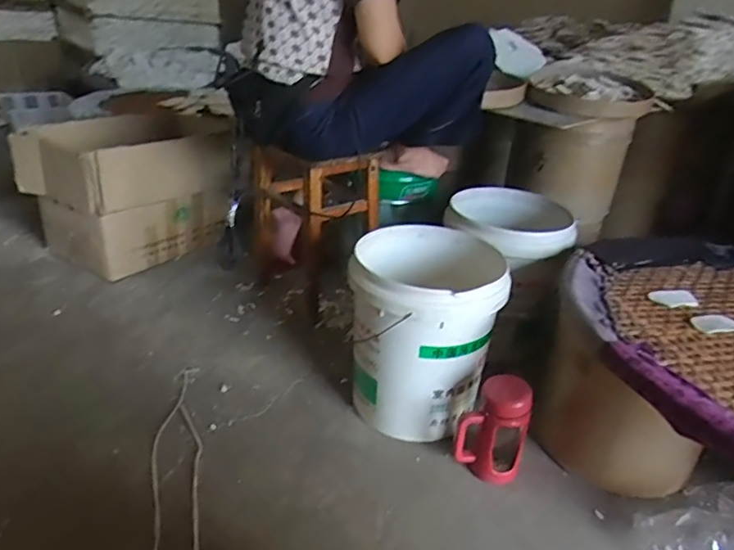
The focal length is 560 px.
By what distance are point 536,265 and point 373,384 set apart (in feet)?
1.441

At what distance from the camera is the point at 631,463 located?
40.03 inches

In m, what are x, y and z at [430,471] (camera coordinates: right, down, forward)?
(0.115, 0.356, 1.005)

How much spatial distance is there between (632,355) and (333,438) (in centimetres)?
56.0

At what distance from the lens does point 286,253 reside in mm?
1643

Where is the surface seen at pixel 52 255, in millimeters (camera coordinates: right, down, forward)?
(-949, -58, 1671)

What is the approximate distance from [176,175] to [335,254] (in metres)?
0.535

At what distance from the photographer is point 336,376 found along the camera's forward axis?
4.182ft

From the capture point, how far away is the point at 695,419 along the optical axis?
685 millimetres

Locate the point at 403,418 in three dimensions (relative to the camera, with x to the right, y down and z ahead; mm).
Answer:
(69, 273, 1055)

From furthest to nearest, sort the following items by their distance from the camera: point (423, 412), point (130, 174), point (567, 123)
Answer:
point (130, 174), point (567, 123), point (423, 412)

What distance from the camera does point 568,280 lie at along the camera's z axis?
1.015m

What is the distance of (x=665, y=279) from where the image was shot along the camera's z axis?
42.39 inches

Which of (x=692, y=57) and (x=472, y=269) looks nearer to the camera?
(x=472, y=269)

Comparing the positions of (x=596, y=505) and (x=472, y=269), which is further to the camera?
(x=472, y=269)

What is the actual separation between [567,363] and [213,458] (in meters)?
0.667

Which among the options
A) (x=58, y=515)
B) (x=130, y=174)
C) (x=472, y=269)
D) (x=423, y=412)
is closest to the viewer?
(x=58, y=515)

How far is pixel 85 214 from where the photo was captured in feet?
4.976

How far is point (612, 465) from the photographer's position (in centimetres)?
105.4

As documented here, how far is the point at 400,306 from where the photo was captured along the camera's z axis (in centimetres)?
93.9

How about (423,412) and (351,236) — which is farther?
(351,236)

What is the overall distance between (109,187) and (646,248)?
1.325 metres

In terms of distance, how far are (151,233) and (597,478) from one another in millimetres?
1322
